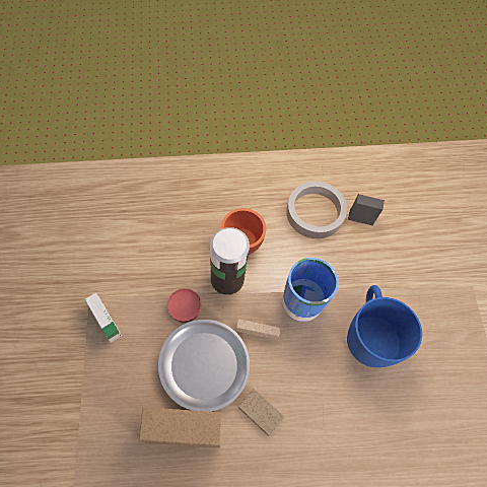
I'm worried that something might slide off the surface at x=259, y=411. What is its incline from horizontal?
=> Roughly 0 deg.
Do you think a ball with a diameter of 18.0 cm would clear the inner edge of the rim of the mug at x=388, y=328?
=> No.
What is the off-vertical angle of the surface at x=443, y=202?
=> Roughly 90 deg.
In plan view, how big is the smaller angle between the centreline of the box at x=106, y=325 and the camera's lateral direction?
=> Roughly 55 deg.
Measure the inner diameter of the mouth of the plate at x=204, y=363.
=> Roughly 12.4 cm.
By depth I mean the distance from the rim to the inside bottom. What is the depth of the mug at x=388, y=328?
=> Roughly 6.7 cm.
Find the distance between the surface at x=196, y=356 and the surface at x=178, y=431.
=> Roughly 12.8 cm.
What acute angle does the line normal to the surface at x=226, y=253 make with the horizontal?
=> Roughly 89 deg.
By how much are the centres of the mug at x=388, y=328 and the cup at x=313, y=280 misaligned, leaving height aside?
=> Roughly 11.8 cm.
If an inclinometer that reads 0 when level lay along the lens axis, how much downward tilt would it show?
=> Roughly 64 deg.
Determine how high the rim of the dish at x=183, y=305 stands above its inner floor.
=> Roughly 0.8 cm.
